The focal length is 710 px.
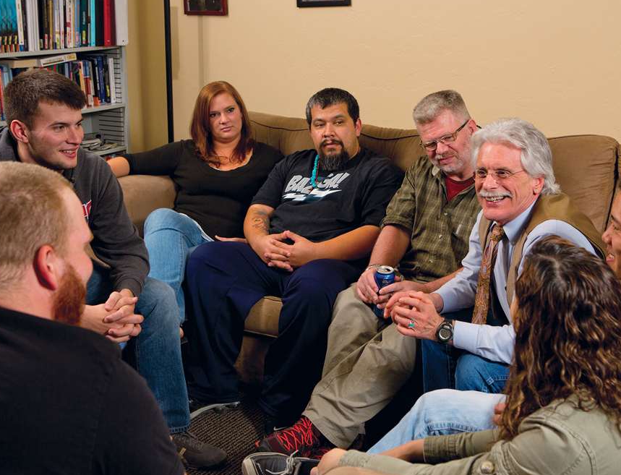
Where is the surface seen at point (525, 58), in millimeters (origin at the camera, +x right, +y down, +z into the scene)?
(957, -793, 3127)

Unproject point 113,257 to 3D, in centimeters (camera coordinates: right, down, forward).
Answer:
(-65, 7, 237)

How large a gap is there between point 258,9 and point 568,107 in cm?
172

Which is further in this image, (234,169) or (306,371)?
(234,169)

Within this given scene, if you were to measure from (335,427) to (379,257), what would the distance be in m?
0.66

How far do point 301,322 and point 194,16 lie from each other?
92.2 inches

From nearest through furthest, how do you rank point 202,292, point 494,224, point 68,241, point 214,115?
point 68,241, point 494,224, point 202,292, point 214,115

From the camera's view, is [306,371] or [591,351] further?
[306,371]

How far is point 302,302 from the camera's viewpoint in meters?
2.40

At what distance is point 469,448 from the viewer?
143 cm

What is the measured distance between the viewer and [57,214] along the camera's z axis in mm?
1074

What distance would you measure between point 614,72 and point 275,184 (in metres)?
1.50

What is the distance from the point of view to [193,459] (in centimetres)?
225

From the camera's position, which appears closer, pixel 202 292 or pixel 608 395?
pixel 608 395

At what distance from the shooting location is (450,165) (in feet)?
8.16

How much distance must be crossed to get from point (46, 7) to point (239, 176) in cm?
138

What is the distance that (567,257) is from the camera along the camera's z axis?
1.25 m

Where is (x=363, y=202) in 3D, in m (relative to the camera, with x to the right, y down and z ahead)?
(0.21, -0.14, 2.79)

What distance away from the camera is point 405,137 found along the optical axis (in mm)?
2933

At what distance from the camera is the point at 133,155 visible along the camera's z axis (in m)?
3.14

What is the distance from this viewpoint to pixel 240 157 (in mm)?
3134

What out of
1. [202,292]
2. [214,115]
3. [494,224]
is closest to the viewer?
[494,224]

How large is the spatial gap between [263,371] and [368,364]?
1.85 feet
